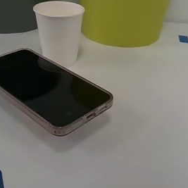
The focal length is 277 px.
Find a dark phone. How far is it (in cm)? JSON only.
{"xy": [43, 89], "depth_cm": 29.6}
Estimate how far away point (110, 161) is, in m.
0.266
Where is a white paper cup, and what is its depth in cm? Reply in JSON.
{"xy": [58, 31], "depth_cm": 37.4}
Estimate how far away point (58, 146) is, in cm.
27.9
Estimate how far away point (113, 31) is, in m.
0.481
